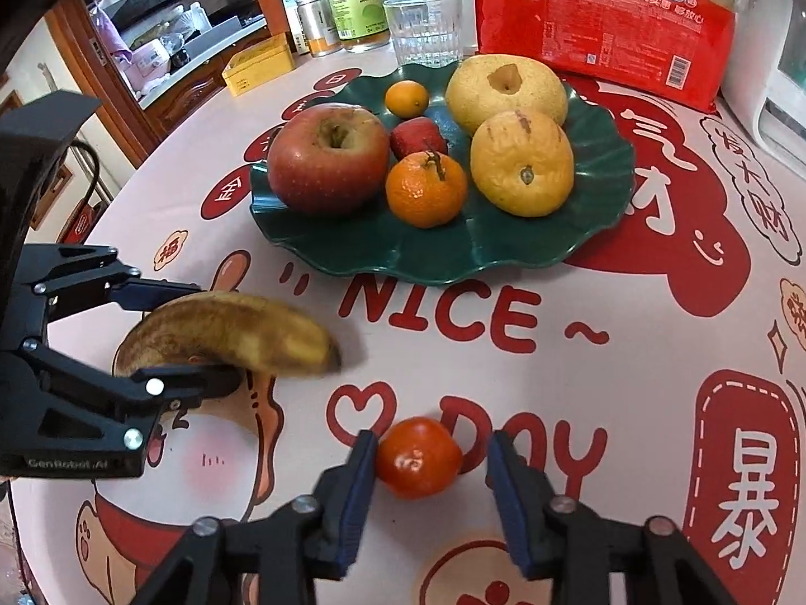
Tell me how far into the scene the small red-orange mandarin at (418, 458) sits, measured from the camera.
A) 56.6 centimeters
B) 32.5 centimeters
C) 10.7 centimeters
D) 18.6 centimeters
C) 10.7 centimeters
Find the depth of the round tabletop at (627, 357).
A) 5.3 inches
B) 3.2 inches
A) 5.3 inches
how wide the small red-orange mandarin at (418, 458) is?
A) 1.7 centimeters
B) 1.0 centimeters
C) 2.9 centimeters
C) 2.9 centimeters
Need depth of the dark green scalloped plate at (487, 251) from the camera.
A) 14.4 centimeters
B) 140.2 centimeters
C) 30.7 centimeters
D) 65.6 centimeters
A) 14.4 centimeters
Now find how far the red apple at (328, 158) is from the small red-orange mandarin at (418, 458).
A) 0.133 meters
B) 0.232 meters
A) 0.133 meters
